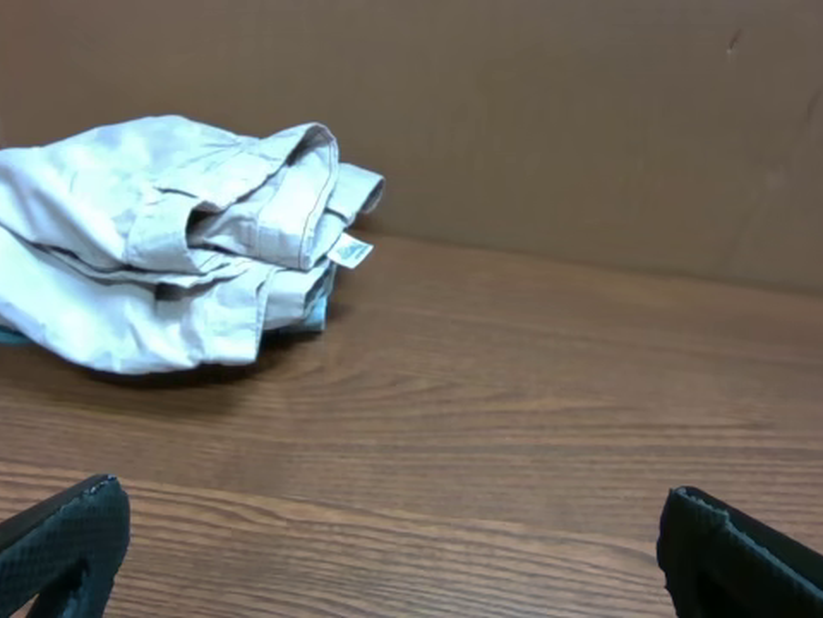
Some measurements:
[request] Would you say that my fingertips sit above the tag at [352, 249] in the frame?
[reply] No.
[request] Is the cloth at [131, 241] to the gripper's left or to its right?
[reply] Left.
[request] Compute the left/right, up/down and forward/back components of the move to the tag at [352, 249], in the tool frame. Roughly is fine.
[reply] 0.04 m left; 0.08 m down; 0.34 m forward.
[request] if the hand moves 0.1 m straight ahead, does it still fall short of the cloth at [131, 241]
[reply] Yes.
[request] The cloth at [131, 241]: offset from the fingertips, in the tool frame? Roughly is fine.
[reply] 0.16 m left; 0.04 m down; 0.24 m forward.
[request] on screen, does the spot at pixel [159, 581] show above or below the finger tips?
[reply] Below.
